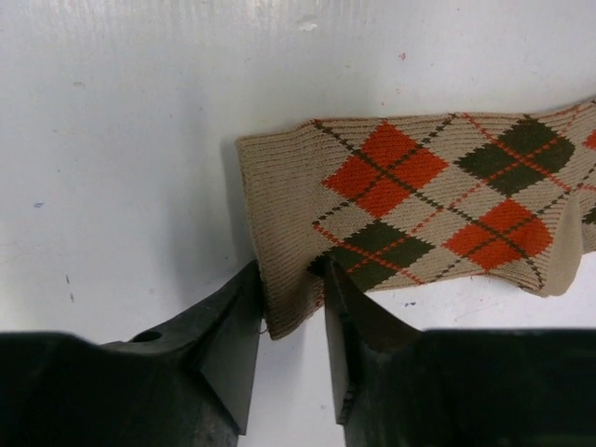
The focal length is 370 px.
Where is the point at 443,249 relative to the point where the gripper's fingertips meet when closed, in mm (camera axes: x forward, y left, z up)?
(15, -67, 6)

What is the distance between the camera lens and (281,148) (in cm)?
12.4

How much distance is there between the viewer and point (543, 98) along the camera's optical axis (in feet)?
0.51

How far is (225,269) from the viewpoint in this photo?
147 millimetres

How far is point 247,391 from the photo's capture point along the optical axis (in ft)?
0.37

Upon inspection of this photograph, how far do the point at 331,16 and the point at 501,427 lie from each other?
0.407 ft

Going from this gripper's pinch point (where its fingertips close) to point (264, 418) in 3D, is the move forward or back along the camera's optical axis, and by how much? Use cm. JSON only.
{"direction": "forward", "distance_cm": 4.0}

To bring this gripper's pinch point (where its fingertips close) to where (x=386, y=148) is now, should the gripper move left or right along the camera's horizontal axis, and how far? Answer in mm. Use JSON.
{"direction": "right", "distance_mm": 35}

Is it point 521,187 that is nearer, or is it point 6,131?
point 6,131

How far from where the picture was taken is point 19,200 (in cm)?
11.6

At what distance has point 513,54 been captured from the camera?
14.4 centimetres

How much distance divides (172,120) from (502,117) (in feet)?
0.40

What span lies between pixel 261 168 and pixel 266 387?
0.12 metres

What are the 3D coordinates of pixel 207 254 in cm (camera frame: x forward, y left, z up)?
(14.2, 3.8, -1.3)

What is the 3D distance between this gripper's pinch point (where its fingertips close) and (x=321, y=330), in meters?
0.04

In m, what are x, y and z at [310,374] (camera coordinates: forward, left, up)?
(0.186, -0.003, -0.078)

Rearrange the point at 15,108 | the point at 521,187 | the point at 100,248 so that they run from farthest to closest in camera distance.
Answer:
the point at 521,187, the point at 100,248, the point at 15,108

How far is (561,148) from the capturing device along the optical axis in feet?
0.50

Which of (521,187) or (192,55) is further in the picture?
(521,187)

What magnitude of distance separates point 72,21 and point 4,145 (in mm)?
42

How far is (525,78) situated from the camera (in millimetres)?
150

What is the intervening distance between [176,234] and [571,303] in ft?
0.77

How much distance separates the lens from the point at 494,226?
164 millimetres

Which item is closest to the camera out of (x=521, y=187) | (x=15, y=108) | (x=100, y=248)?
(x=15, y=108)

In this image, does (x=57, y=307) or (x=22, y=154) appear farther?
(x=57, y=307)

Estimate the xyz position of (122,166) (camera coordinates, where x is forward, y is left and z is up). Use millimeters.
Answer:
(120, 61, 18)

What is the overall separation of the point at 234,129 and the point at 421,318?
0.14m
